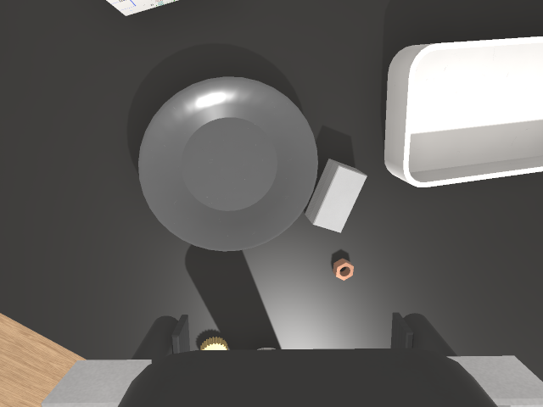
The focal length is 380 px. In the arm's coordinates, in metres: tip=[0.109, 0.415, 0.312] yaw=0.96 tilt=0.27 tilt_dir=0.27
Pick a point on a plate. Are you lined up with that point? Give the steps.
Plate: at (227, 164)
Where the gripper would land: (227, 171)
Error right in the picture ~ 0.000 m
Error up in the picture ~ 0.006 m
Picture right, in the arm's axes = (cos(yaw), sin(yaw)) = (cos(0.96), sin(0.96)) = (0.574, 0.819)
Picture up, in the arm's axes = (-sin(yaw), cos(yaw)) = (-0.819, 0.574)
Move = error right * picture right + error up * picture up = 0.000 * (0.574, 0.819) + 0.006 * (-0.819, 0.574) = (-0.005, 0.003) m
Goal = tip + move = (0.109, 0.415) + (-0.005, 0.003) = (0.104, 0.418) m
Length of the move = sqrt((-0.005)**2 + 0.003**2) = 0.006 m
Lined up (within 0.02 m)? 0.006 < 0.02, so yes
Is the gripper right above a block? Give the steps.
Block: at (335, 196)
Where the gripper would land: (227, 171)
Error right in the picture ~ 0.098 m
Error up in the picture ~ -0.024 m
Picture right, in the arm's axes = (cos(yaw), sin(yaw)) = (cos(0.96), sin(0.96)) = (0.574, 0.819)
Picture up, in the arm's axes = (-sin(yaw), cos(yaw)) = (-0.819, 0.574)
Move = error right * picture right + error up * picture up = 0.098 * (0.574, 0.819) + (-0.024) * (-0.819, 0.574) = (0.076, 0.066) m
Goal = tip + move = (0.109, 0.415) + (0.076, 0.066) = (0.185, 0.481) m
Length of the move = sqrt(0.076**2 + 0.066**2) = 0.101 m
Lined up (within 0.02 m)? 0.101 >= 0.02, so no
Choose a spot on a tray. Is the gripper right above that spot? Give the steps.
Tray: at (465, 111)
Where the gripper would land: (227, 171)
Error right in the picture ~ 0.242 m
Error up in the picture ~ 0.046 m
Picture right, in the arm's axes = (cos(yaw), sin(yaw)) = (cos(0.96), sin(0.96)) = (0.574, 0.819)
Picture up, in the arm's axes = (-sin(yaw), cos(yaw)) = (-0.819, 0.574)
Move = error right * picture right + error up * picture up = 0.242 * (0.574, 0.819) + 0.046 * (-0.819, 0.574) = (0.101, 0.225) m
Goal = tip + move = (0.109, 0.415) + (0.101, 0.225) = (0.210, 0.640) m
Length of the move = sqrt(0.101**2 + 0.225**2) = 0.247 m
Lined up (within 0.02 m)? 0.247 >= 0.02, so no
